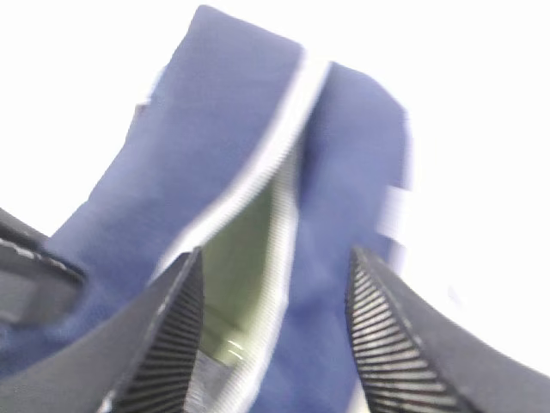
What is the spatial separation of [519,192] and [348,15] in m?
0.19

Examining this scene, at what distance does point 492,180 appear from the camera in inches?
12.34

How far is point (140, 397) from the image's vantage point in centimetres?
7.0

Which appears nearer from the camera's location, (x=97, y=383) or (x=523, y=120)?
(x=97, y=383)

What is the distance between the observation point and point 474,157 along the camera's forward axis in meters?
0.32

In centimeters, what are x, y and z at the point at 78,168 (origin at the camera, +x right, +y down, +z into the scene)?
(-17.0, -1.9, 36.5)

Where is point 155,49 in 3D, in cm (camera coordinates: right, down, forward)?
(-10.8, -12.5, 37.7)

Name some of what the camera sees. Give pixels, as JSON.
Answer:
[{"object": "box", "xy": [245, 285]}]

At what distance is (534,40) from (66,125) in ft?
1.28

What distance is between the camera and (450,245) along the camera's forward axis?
1.016ft

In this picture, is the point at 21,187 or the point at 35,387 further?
the point at 21,187

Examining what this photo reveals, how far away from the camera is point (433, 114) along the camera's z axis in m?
0.33

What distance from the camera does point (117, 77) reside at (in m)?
0.38

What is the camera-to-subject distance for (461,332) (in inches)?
3.12

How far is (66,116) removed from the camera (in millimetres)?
376

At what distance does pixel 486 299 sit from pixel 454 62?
181mm

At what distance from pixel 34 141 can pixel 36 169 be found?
1.01 inches
